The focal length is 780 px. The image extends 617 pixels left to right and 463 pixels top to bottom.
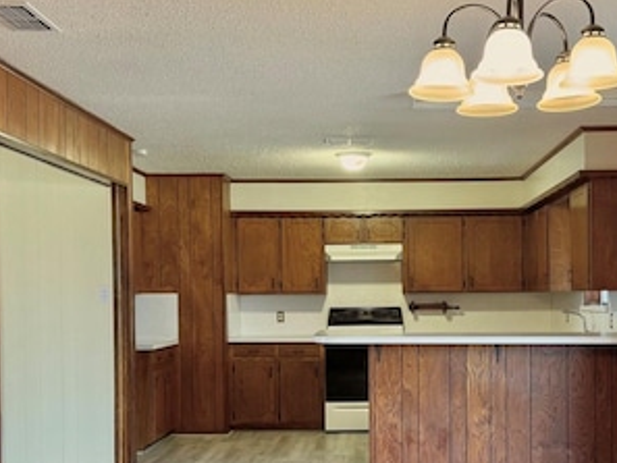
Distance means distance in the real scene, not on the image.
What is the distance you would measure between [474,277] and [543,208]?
3.56ft

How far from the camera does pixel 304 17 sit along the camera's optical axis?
331 centimetres

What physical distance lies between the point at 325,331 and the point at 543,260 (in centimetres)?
232

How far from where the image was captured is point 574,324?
6.80m

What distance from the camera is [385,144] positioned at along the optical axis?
236 inches

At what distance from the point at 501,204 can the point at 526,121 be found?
2.54m

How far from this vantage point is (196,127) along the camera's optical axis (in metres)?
5.48

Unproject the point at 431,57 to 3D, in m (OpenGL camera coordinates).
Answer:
(0.38, 0.54, -2.46)

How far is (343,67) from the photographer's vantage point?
158 inches

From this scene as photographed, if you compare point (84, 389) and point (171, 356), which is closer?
point (84, 389)

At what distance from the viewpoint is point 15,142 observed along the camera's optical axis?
4.24 meters

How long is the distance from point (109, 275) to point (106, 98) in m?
1.43

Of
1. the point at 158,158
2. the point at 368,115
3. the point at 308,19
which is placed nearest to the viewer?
the point at 308,19

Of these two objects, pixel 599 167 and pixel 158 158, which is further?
pixel 158 158

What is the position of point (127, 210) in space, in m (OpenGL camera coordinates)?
(-1.29, 0.14, -5.80)

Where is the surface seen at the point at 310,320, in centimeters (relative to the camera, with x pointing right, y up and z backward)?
(3, -94, -809)

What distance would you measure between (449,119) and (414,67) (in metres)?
1.23

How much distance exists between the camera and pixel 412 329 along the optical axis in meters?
7.98

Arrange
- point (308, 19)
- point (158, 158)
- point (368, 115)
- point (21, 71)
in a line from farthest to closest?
point (158, 158) → point (368, 115) → point (21, 71) → point (308, 19)

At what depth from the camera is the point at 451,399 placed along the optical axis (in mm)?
4864

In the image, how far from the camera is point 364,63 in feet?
12.9

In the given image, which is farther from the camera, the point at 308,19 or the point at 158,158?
the point at 158,158

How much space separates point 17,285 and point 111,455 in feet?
4.57
